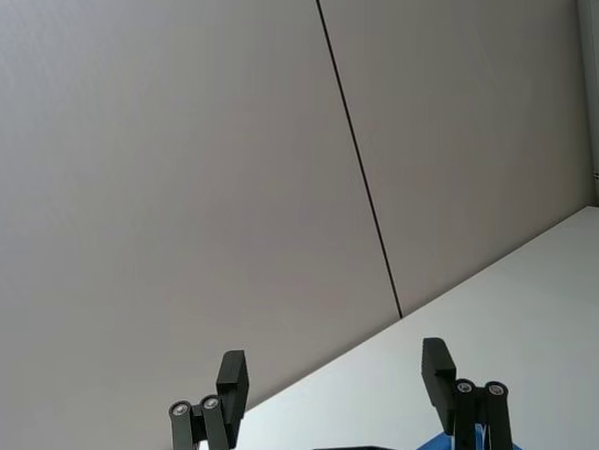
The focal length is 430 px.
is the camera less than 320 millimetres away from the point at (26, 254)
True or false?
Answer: False.
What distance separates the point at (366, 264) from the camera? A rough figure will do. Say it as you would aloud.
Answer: Five hundred eighty-one millimetres.
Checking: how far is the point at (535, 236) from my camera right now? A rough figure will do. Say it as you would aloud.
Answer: Seven hundred four millimetres.
